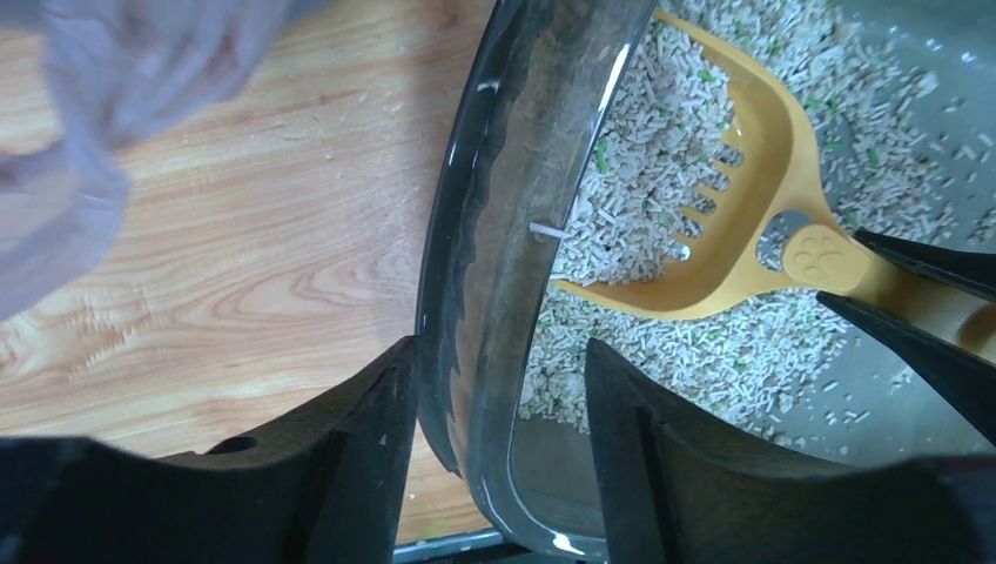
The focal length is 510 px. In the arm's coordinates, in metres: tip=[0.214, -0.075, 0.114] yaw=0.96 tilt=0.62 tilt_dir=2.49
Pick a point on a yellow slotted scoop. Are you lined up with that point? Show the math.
Yellow slotted scoop: pixel (707, 282)
Spot straight below the gripper: (502, 347)
Error right in the picture ≈ 0.082 m
Error up in the picture ≈ 0.007 m
Picture right, in the arm's axes = (cos(yaw), sin(yaw)) = (cos(0.96), sin(0.96)) = (0.574, 0.819)
Picture up, in the arm's axes = (-sin(yaw), cos(yaw)) = (-0.819, 0.574)
Move = error right × picture right + error up × picture up = 0.082 × (0.574, 0.819) + 0.007 × (-0.819, 0.574) = (0.041, 0.071) m
Target = tip + move = (0.214, -0.075) + (0.041, 0.071) = (0.255, -0.004) m
Length of the move = √(0.041² + 0.071²) = 0.082 m
Lined up (within 0.02 m)? 0.082 ≥ 0.02, so no
